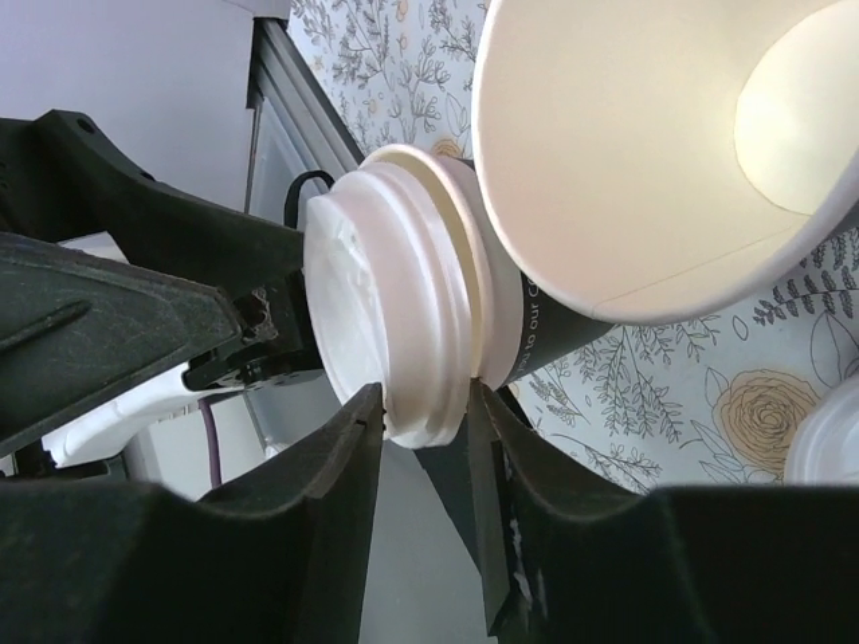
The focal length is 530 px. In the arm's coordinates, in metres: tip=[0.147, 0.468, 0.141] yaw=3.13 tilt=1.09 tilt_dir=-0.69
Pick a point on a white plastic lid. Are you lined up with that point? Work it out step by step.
White plastic lid: pixel (824, 448)
Spot straight below the gripper: (425, 395)
Error right in the picture ~ 0.064 m
Error up in the picture ~ -0.021 m
Picture right, in the arm's axes = (cos(yaw), sin(yaw)) = (cos(3.13), sin(3.13)) = (-1.000, 0.012)
Picture up, in the arm's axes = (-sin(yaw), cos(yaw)) = (-0.012, -1.000)
Move = error right * picture right + error up * picture up = 0.064 * (-1.000, 0.012) + (-0.021) * (-0.012, -1.000) = (-0.064, 0.022) m
Goal = tip + move = (0.147, 0.468) + (-0.064, 0.022) = (0.083, 0.490) m
Length of the move = sqrt((-0.064)**2 + 0.022**2) = 0.068 m
Lined up (within 0.02 m)? 0.068 >= 0.02, so no
